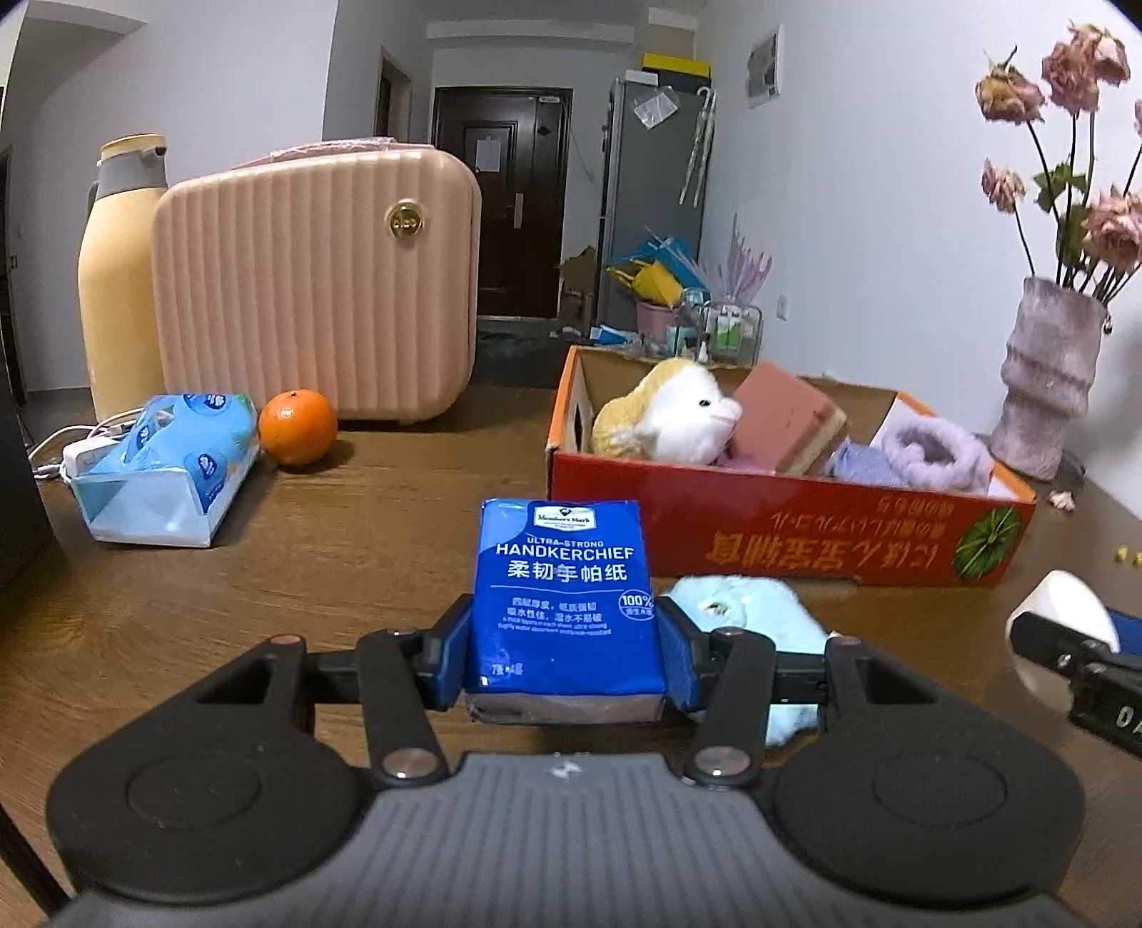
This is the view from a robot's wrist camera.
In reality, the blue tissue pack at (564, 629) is 49 mm wide.
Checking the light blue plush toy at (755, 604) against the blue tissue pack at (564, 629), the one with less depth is the blue tissue pack.
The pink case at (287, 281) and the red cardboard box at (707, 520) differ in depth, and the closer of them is the red cardboard box.
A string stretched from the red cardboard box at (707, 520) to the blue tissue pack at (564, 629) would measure 154 mm.
